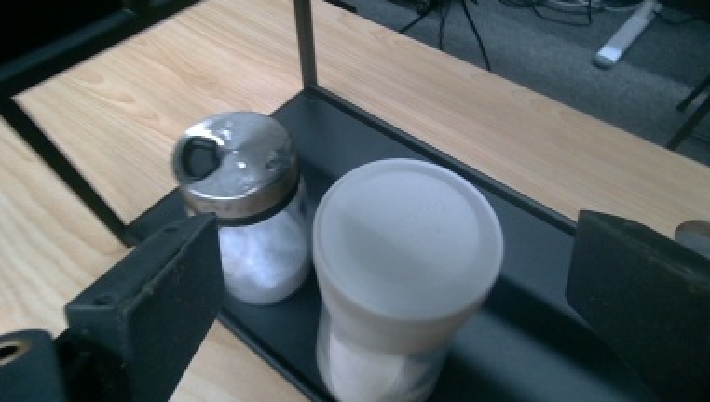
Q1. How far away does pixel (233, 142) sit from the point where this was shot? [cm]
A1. Around 17.9 cm

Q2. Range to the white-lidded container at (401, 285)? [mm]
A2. Around 107 mm

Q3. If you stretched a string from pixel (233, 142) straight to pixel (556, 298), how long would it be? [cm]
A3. Around 21.4 cm

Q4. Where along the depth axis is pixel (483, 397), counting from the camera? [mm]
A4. Around 219 mm

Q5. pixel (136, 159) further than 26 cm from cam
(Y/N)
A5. Y

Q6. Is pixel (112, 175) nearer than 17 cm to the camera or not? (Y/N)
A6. N

